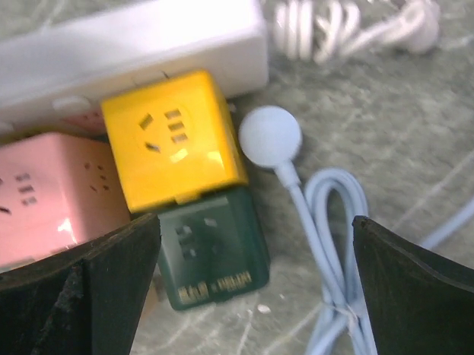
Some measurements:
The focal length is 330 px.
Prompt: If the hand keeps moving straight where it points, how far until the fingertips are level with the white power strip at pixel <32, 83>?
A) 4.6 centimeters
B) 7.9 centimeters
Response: A) 4.6 centimeters

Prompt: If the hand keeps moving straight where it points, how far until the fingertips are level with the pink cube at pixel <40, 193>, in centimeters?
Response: 2.0 centimeters.

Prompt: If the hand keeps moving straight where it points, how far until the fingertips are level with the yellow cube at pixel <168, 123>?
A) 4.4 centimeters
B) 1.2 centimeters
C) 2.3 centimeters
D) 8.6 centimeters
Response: A) 4.4 centimeters

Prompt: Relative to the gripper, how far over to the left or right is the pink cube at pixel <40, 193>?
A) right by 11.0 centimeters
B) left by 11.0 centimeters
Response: B) left by 11.0 centimeters

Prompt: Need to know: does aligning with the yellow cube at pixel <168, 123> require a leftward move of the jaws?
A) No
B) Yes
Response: B) Yes

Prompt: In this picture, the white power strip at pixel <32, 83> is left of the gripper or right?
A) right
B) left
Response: B) left

